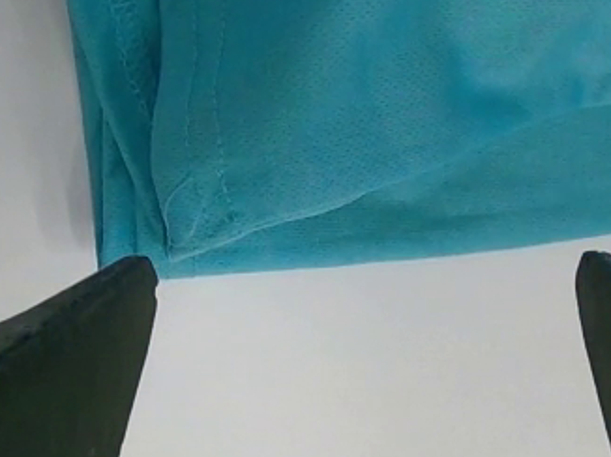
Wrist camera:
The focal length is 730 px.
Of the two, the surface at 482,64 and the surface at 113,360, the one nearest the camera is the surface at 113,360.
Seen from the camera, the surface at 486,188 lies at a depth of 242 mm.
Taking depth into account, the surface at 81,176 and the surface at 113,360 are 100 mm apart.
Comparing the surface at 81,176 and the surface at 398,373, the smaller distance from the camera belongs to the surface at 81,176.
